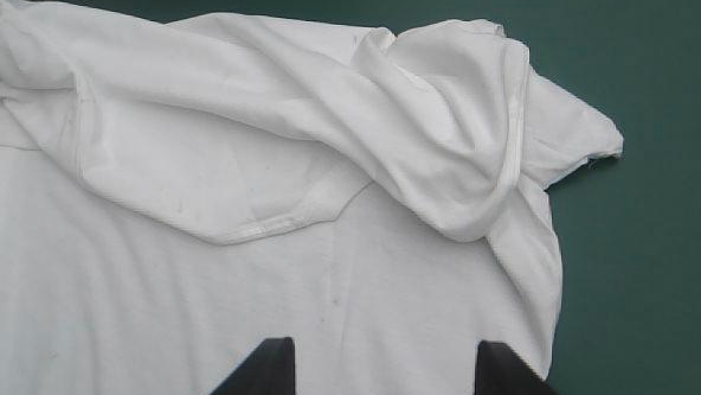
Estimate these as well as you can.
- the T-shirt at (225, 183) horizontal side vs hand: Left
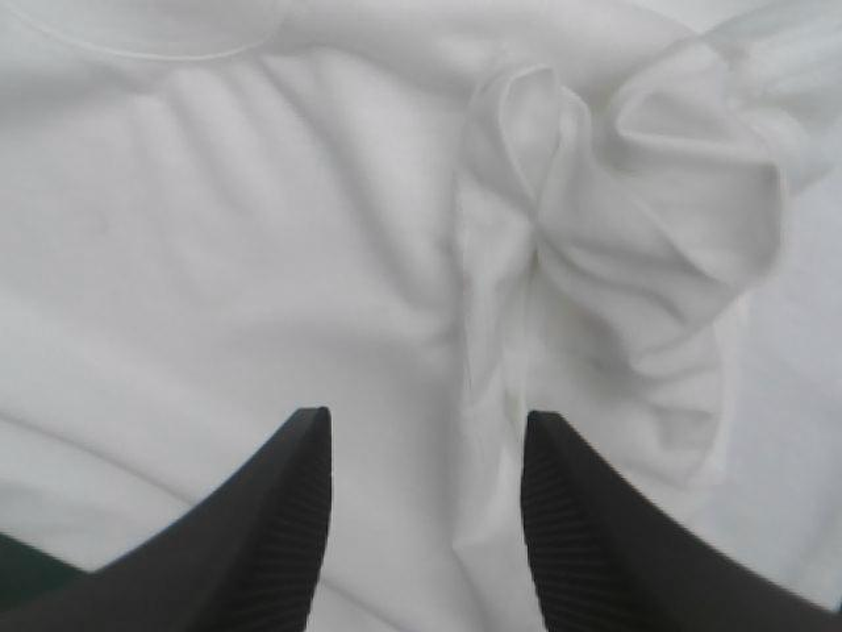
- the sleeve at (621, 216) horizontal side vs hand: Right
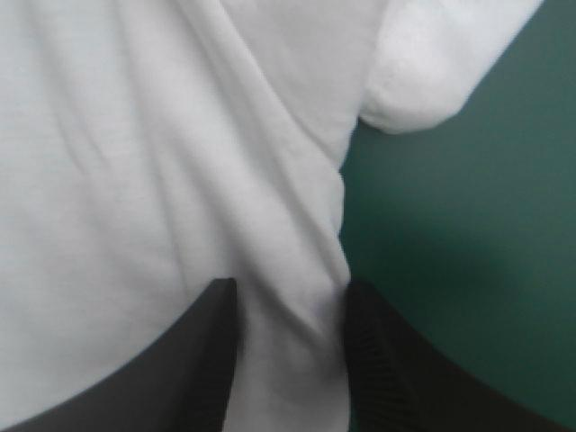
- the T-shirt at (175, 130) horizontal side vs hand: Left
